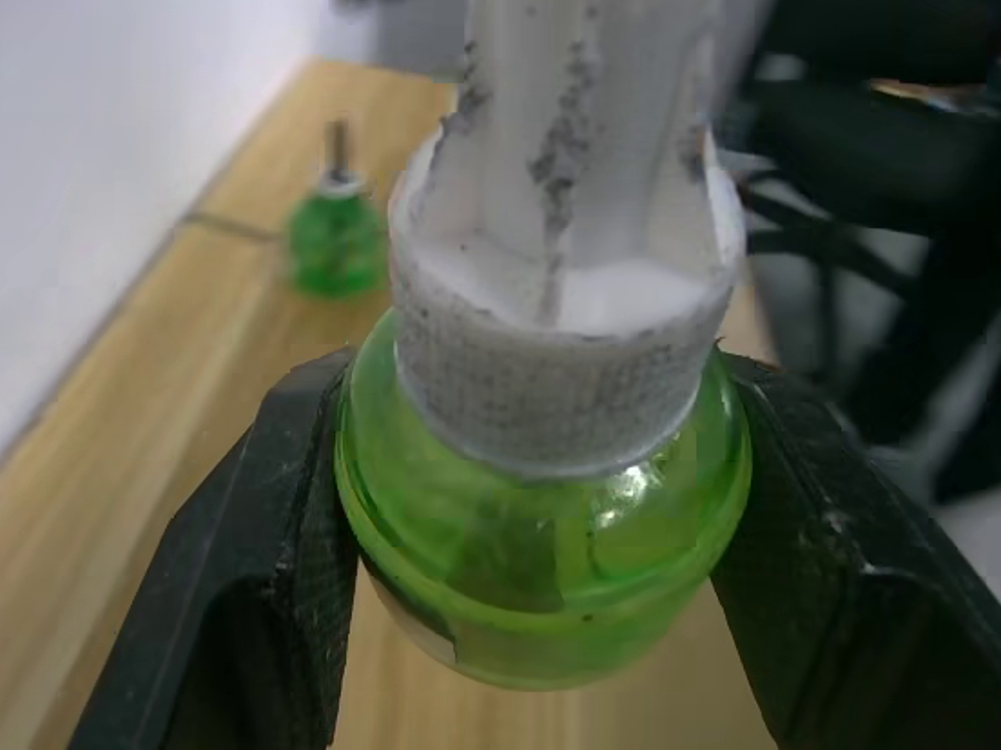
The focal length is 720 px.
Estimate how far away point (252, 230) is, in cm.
38.8
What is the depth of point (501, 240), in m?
0.06
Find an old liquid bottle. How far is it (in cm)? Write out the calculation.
Location: (332, 232)
Opposite edges: (294, 211), (372, 204)
Apparent size = sqrt((372 - 294)^2 + (211 - 204)^2) = 78 px
Actual size: about 3.4 cm
Depth = focal length * actual size / apparent size = 720 * 3.4 / 78 = 31.4 cm
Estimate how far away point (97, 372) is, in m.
0.31
